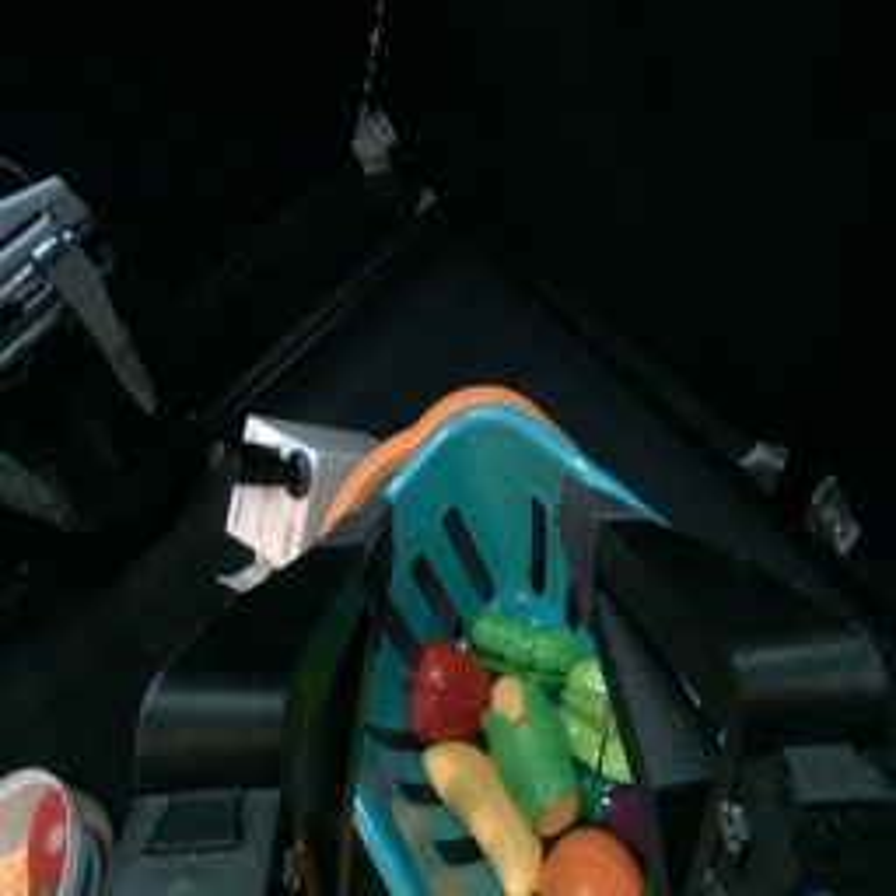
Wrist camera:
If this image were a map with north pointing up, which of the bumpy green pea pod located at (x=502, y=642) or the orange ball would lie further north? Return JSON. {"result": "the bumpy green pea pod"}
If this picture were projected onto a screen, which side would the orange ball be on for the audience in front: left or right? Return JSON. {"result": "right"}
